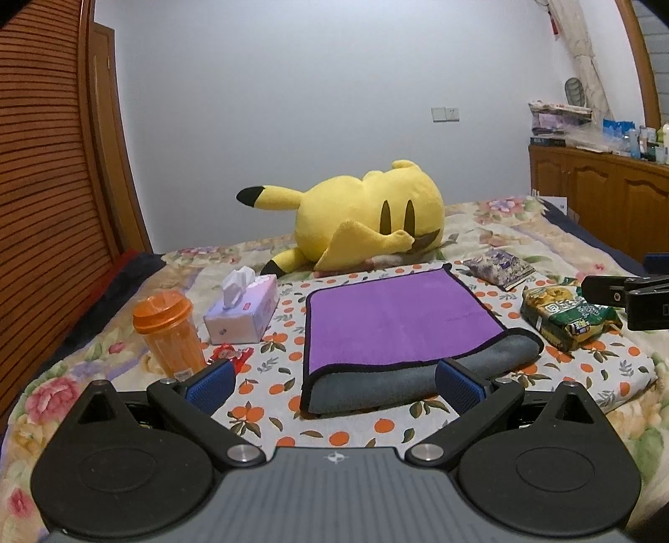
[request] From the camera, how far is the purple towel @ (397,318)? (in mm) No need to be exact. Reply in plain English.
[reply] Estimated at 489 mm.
[request] Looking at this photo, what's the depth of the green snack bag @ (565,318)? (in mm) No need to be exact. Reply in plain English.
[reply] Around 344 mm.
[request] Please determine how far apart the purple packet @ (500,267) and the purple towel @ (397,318) are. (in mm) No need to be exact. Reply in plain English.
[reply] About 240 mm.
[request] Which of the tissue box @ (243,313) or the orange-print cloth @ (268,384) is the shorter distance from the camera? Reply in plain English.
[reply] the orange-print cloth
